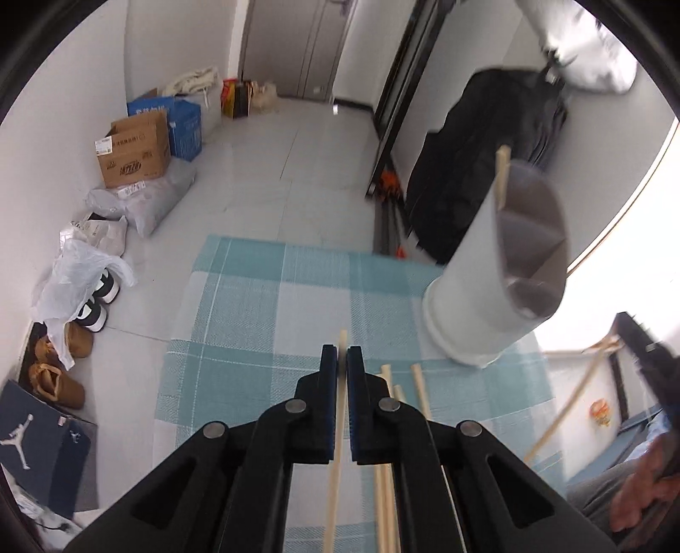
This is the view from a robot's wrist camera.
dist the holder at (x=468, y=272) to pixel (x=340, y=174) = 111.3 cm
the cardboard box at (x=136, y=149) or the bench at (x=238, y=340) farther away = the cardboard box
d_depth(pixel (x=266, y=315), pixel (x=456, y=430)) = 18.0 cm
